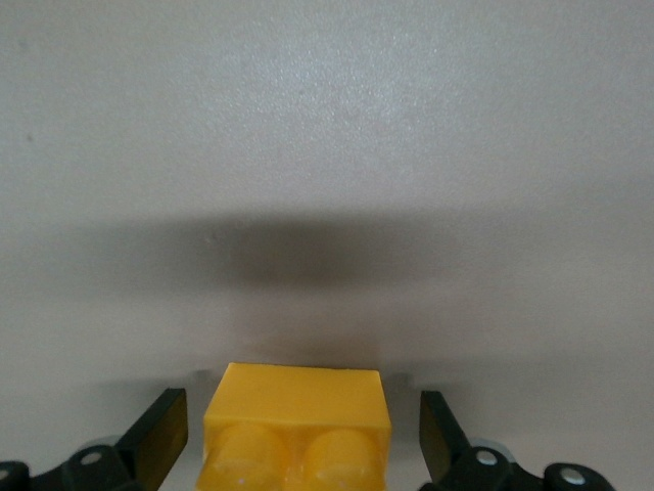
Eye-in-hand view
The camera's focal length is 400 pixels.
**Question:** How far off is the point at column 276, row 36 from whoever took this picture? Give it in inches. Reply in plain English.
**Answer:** The camera is separated from the point at column 276, row 36 by 5.4 inches.

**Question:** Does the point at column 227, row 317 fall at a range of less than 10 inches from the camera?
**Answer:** Yep.

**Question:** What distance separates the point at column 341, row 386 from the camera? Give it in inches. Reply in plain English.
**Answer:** In this image, the depth of the point at column 341, row 386 is roughly 5.9 inches.

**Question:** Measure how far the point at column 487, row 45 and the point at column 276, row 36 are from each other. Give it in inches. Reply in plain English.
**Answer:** The point at column 276, row 36 lies at a distance from the point at column 487, row 45 of about 2.9 inches.

